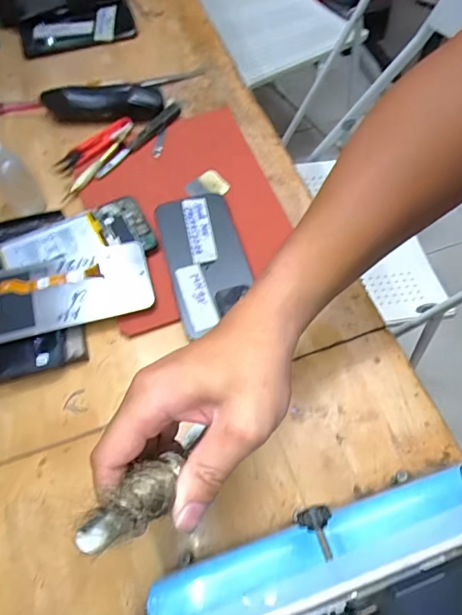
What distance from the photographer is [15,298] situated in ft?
1.297

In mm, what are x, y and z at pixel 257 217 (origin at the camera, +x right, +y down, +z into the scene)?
(29, -97, 470)

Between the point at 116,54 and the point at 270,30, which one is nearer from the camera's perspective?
the point at 116,54

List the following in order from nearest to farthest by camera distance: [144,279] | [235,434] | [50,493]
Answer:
[235,434], [50,493], [144,279]

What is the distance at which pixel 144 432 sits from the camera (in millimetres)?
222

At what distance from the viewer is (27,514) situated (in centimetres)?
34.2

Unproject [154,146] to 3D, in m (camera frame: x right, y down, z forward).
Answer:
(-0.087, -0.183, 0.495)

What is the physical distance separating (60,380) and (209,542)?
7.35 inches

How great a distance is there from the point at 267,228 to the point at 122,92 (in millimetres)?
234

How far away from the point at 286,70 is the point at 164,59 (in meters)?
0.529

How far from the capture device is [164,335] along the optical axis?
40.4cm

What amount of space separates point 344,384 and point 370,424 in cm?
4.0

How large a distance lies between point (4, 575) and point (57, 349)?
0.571 ft

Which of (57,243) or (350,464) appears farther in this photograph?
(57,243)

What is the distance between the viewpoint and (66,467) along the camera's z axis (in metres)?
0.358

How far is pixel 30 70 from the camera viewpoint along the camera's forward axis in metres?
0.544

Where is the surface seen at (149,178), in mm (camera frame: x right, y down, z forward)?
(-91, -143, 482)

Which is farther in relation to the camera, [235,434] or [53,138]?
[53,138]

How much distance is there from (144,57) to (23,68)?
0.497ft

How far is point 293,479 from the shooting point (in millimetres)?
355

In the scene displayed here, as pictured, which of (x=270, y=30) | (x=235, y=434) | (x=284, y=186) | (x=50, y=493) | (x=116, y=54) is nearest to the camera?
(x=235, y=434)

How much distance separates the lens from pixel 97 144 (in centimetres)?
48.6

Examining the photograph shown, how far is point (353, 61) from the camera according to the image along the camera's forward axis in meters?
1.640
